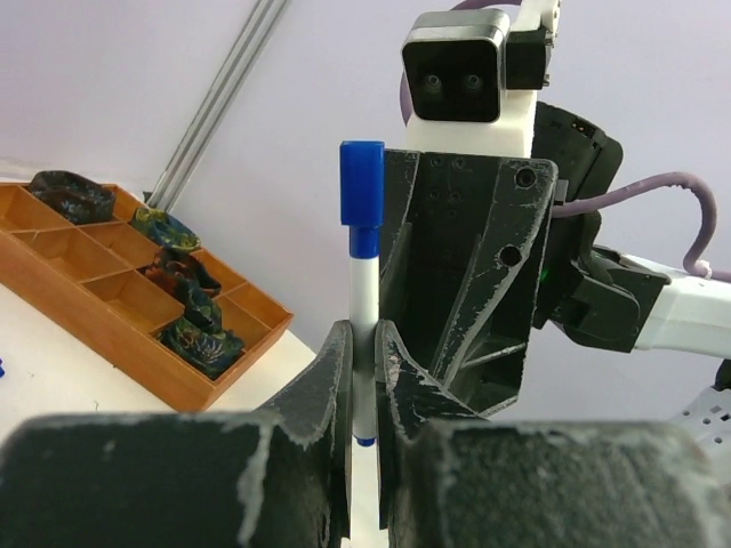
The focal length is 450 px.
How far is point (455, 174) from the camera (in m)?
0.193
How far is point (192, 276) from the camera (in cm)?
56.7
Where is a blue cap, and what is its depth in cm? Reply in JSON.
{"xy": [361, 156], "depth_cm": 12.2}
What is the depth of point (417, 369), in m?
0.100
